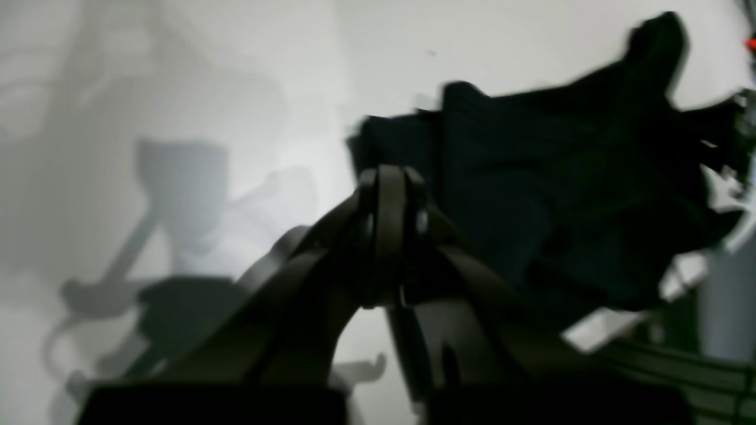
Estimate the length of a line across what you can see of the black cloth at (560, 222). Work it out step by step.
Physical size ≈ 20.4 cm
Edges: (518, 94), (589, 311)
Apparent size = √((589 - 518)² + (311 - 94)²) = 228 px
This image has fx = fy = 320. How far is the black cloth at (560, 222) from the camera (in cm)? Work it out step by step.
Depth = focal length · physical size / apparent size = 320 · 20.4 / 228 = 28.6 cm
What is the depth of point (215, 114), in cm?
21.1
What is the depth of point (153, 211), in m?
0.194
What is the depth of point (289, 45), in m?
0.232
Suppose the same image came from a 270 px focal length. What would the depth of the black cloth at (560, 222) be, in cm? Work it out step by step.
Depth = focal length · physical size / apparent size = 270 · 20.4 / 228 = 24.2 cm
